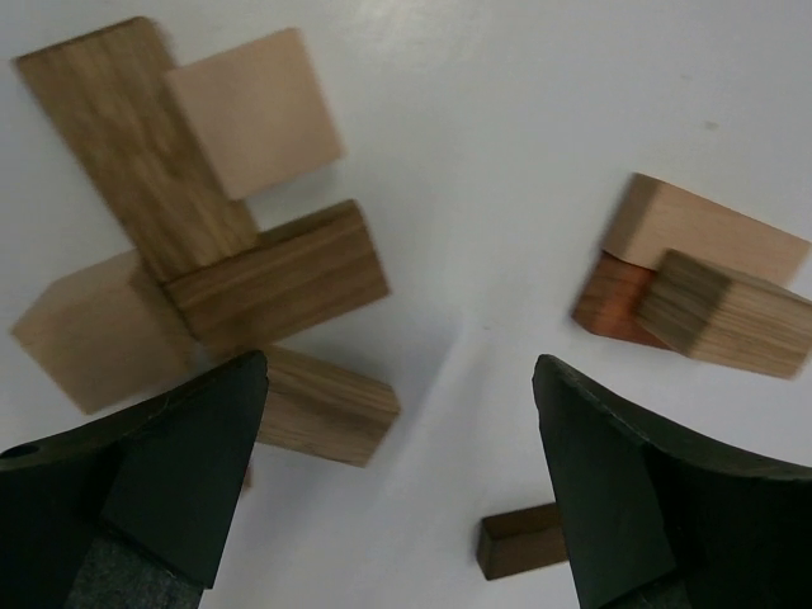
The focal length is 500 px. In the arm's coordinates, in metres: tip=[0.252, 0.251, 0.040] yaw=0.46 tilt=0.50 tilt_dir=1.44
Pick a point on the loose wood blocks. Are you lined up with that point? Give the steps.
Loose wood blocks: pixel (279, 273)
Spot straight below the gripper: (375, 315)
Error right in the picture ≈ -0.031 m
Error up in the picture ≈ 0.026 m
Picture right, in the arm's axes = (cos(yaw), sin(yaw)) = (cos(0.46), sin(0.46)) = (0.896, 0.444)
Picture up, in the arm's axes = (-sin(yaw), cos(yaw)) = (-0.444, 0.896)
Move = error right × picture right + error up × picture up = -0.031 × (0.896, 0.444) + 0.026 × (-0.444, 0.896) = (-0.039, 0.010) m
Target = tip + move = (0.252, 0.251) + (-0.039, 0.010) = (0.213, 0.261) m
Distance to move = √((-0.039)² + 0.010²) = 0.040 m
Lined up (within 0.02 m)? 0.040 ≥ 0.02, so no
